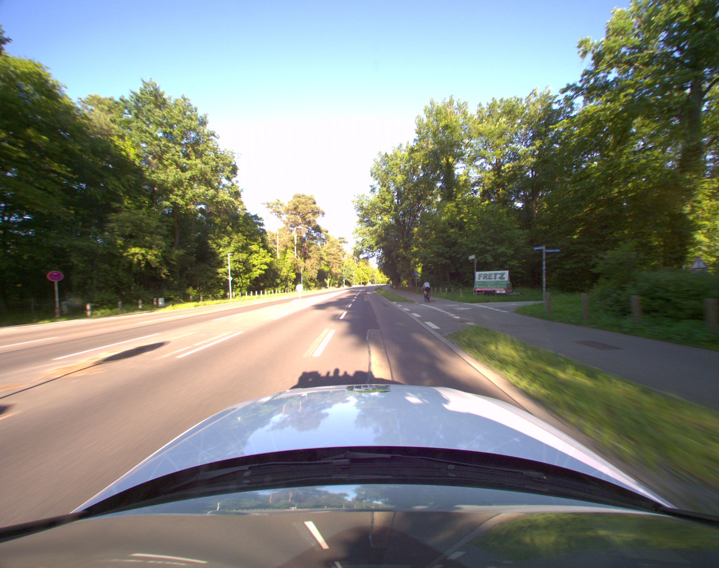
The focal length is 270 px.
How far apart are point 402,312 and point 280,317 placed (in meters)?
5.94

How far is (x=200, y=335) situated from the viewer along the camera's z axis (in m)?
8.40

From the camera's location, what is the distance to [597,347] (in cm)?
590

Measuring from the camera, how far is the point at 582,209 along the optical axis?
66.2ft

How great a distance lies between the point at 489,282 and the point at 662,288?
46.6 feet

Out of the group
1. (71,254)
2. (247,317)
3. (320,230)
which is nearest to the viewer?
(247,317)

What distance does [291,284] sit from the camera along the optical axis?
177 ft

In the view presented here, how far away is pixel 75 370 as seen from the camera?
4992mm

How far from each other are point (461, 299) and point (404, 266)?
23.0 metres

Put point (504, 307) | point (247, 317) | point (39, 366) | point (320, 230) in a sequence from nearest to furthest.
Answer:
point (39, 366) < point (247, 317) < point (504, 307) < point (320, 230)

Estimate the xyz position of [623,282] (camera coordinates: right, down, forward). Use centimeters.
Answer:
(860, -1, 895)

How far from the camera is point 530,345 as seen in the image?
6.25 m

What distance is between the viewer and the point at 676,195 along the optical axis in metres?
17.0

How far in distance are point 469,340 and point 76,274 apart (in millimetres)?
28836

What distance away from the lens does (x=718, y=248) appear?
21.9 m

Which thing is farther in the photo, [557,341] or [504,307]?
[504,307]

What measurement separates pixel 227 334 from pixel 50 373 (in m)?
3.90

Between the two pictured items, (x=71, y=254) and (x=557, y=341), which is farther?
(x=71, y=254)

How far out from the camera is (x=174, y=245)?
97.7ft

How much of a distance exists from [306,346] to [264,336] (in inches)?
89.2

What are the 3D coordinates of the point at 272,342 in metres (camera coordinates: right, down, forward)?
(-2.48, 1.59, 7.23)

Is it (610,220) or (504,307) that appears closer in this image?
(504,307)

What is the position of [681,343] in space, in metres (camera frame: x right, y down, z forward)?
(6.93, 1.31, 5.89)
